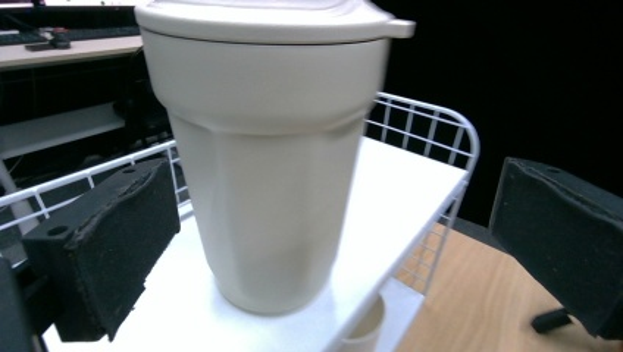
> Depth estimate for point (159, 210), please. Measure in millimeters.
about 82 millimetres
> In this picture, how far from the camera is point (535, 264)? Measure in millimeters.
about 76 millimetres
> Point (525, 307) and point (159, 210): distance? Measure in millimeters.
about 489 millimetres
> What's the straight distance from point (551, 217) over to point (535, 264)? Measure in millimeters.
about 13 millimetres
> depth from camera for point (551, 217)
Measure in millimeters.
about 71 millimetres
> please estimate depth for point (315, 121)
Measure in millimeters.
about 106 millimetres
